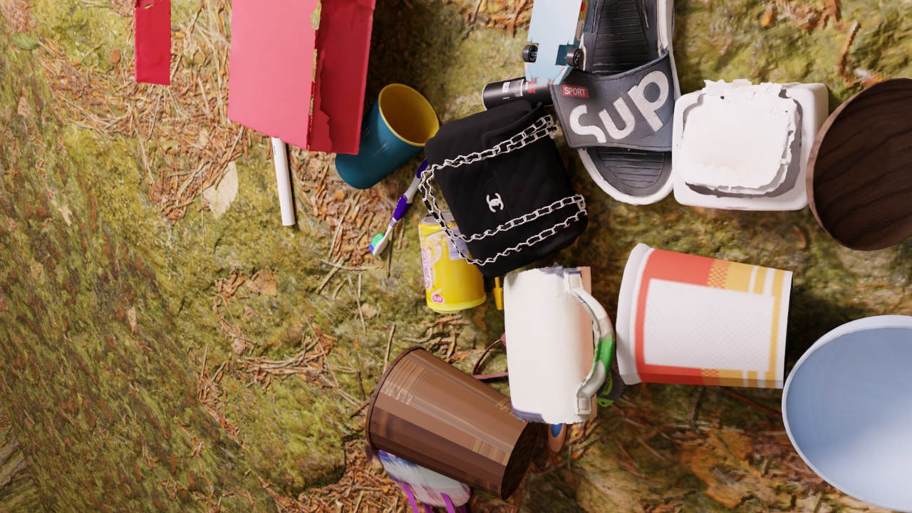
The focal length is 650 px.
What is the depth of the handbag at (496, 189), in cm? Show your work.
Edge pixels: (480, 111), (537, 260)
True size across the line of sight ≈ 15.1 cm
Apparent size = √((537 − 480)² + (260 − 111)²) = 160 px
Distance from the camera = focal length × true size / apparent size = 650 × 15.1 / 160 = 61.3 cm
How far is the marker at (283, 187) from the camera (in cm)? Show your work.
Edge pixels: (278, 138), (288, 226)
True size across the line of sight ≈ 12.3 cm
Apparent size = √((288 − 278)² + (226 − 138)²) = 89 px
Distance from the camera = focal length × true size / apparent size = 650 × 12.3 / 89 = 89.8 cm
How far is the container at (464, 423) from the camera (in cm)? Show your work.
Edge pixels: (375, 389), (534, 452)
True size across the line of sight ≈ 19.8 cm
Apparent size = √((534 − 375)² + (452 − 389)²) = 171 px
Distance from the camera = focal length × true size / apparent size = 650 × 19.8 / 171 = 75.3 cm
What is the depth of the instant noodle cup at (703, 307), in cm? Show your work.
Edge pixels: (616, 315), (788, 315)
True size across the line of sight ≈ 14.5 cm
Apparent size = 788 − 616 = 172 px
Distance from the camera = focal length × true size / apparent size = 650 × 14.5 / 172 = 54.8 cm
